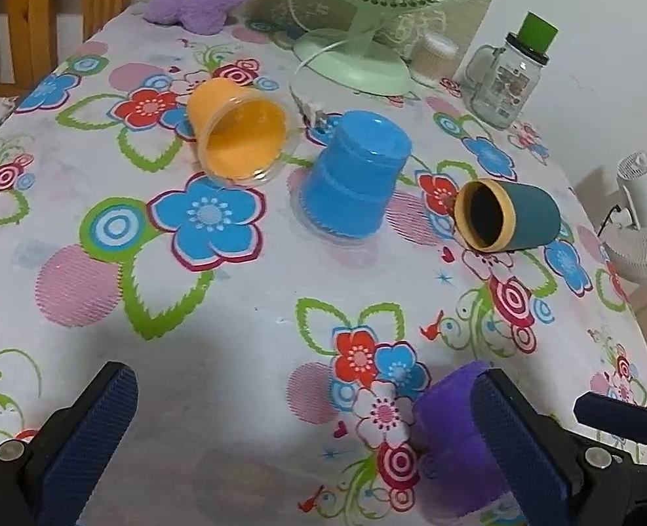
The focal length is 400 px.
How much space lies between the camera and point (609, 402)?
0.17 meters

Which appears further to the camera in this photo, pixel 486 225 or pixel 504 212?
pixel 486 225

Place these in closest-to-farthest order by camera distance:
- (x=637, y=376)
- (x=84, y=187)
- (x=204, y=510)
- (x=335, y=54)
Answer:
(x=204, y=510) → (x=84, y=187) → (x=637, y=376) → (x=335, y=54)

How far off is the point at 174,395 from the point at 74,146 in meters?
0.22

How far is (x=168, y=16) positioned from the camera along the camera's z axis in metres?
0.45

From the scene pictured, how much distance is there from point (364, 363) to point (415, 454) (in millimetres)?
66

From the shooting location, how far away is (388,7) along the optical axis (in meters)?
0.39

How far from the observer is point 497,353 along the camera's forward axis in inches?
11.24

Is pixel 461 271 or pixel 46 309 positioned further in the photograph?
pixel 461 271

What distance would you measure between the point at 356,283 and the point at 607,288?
346 millimetres

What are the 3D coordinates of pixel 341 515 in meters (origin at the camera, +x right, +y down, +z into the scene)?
(0.011, 0.134, 0.184)

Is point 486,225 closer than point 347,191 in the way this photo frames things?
No

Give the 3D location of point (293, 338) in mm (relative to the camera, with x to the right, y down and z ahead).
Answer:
(-18, 46, 242)

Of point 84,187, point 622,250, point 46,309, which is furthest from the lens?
point 622,250

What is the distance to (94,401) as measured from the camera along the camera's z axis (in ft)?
0.28

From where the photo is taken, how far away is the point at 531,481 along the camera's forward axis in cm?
7.4

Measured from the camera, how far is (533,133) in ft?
2.03

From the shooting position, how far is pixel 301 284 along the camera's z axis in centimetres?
26.9

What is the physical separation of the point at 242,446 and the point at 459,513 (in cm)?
13.1

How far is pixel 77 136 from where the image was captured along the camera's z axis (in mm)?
285

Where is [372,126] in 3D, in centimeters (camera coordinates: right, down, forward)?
(3.4, -9.4, 26.6)

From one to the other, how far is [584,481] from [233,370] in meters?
0.19

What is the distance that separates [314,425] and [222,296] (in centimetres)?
9.6
